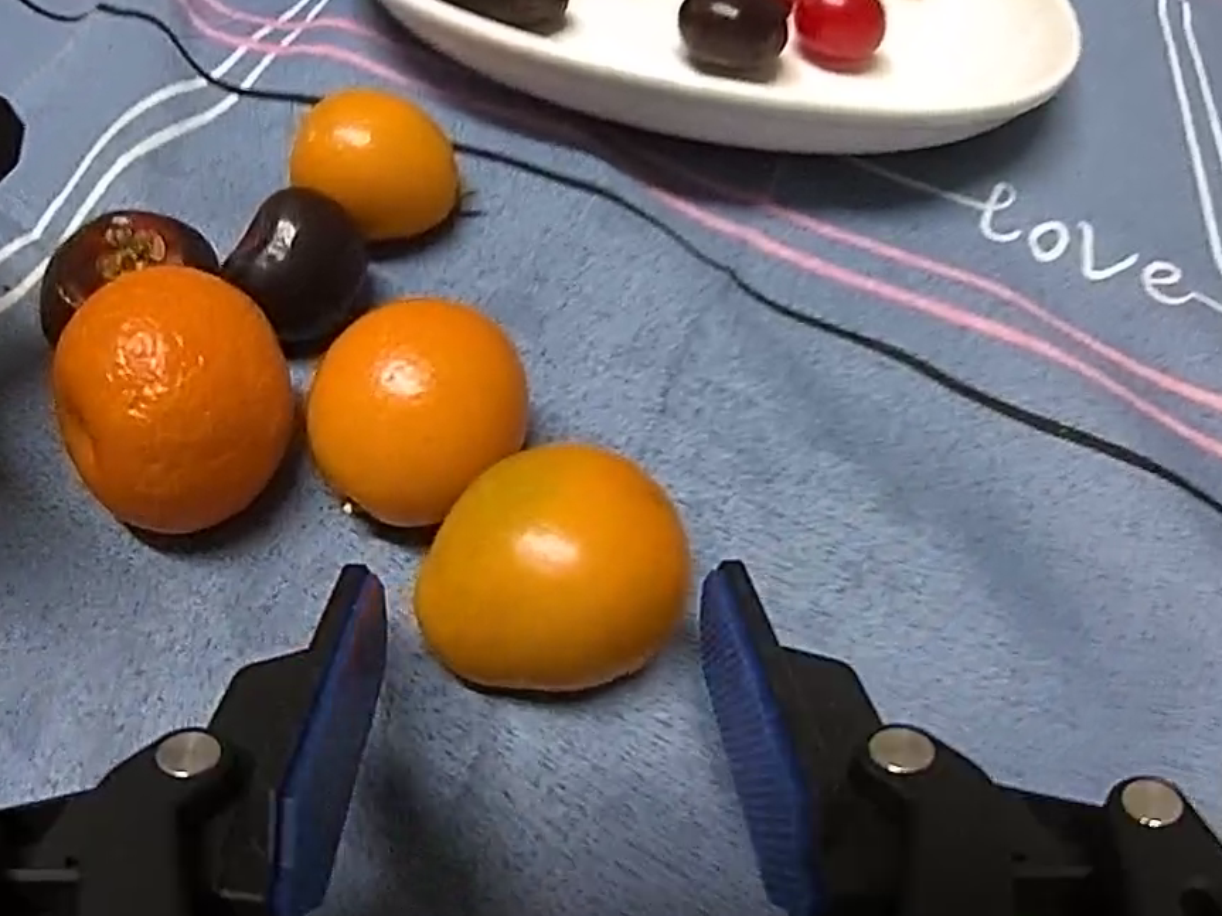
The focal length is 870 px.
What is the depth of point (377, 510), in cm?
13.9
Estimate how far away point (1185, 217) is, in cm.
21.3
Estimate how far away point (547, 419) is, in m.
0.17
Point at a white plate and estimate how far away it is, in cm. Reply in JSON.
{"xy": [981, 40], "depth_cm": 25.6}
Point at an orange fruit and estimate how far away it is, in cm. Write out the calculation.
Position in the image: (422, 391)
Opposite edges: (329, 483), (498, 327)
Size in the image = sqrt((498 - 329)**2 + (483 - 327)**2) = 230 px
Physical size ~ 3.8 cm
Depth = focal length * physical size / size in the image = 870 * 3.8 / 230 = 14.4 cm
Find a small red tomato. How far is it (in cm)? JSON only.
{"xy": [840, 20], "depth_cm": 23.3}
